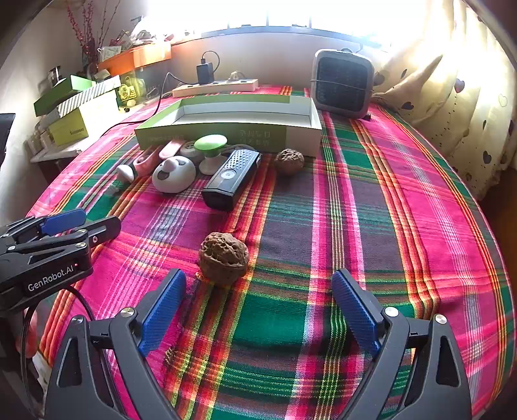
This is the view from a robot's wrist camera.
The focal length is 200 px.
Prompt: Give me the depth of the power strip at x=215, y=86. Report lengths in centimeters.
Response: 45.9 cm

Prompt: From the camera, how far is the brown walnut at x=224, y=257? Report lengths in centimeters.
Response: 10.3 cm

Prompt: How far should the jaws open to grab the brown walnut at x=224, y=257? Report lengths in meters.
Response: 0.030 m

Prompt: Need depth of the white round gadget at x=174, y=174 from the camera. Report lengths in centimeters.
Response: 16.9 cm

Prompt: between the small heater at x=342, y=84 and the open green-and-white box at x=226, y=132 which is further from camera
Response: The small heater

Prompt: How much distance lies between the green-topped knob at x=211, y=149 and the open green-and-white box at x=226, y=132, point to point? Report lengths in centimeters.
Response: 4.6 cm

